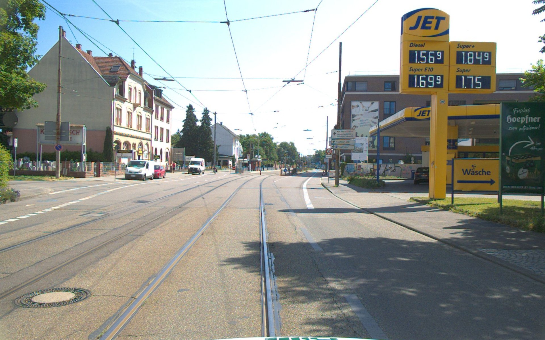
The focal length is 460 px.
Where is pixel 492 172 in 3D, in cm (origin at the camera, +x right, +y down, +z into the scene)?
(817, 18, 1740)

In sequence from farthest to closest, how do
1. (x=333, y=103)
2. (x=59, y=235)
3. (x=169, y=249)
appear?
(x=333, y=103) > (x=59, y=235) > (x=169, y=249)

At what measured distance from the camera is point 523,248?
29.4 feet

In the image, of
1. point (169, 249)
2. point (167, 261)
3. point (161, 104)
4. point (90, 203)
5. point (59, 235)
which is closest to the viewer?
point (167, 261)

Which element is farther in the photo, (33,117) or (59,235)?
(33,117)

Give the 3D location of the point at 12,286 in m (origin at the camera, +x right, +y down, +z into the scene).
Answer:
(-3.18, 1.38, 5.53)

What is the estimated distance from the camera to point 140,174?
44.2 metres

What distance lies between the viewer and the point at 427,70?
1985 cm

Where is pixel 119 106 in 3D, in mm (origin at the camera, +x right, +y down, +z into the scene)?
(-20181, -7462, 58766)

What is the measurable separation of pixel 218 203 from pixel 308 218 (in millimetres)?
5544

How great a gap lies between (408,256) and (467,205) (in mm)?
9273

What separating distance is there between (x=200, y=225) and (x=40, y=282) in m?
5.69

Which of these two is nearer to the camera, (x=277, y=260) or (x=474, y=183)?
(x=277, y=260)

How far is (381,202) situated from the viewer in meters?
20.5

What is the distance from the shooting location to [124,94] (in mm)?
60749

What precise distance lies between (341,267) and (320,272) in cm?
49

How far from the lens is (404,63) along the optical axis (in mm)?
19918

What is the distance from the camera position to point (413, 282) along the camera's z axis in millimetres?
6145

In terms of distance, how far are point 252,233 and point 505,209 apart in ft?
29.2

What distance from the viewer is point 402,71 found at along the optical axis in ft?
65.6

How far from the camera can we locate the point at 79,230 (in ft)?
33.1

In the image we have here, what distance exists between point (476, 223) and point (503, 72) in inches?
3013

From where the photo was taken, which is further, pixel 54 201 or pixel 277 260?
pixel 54 201
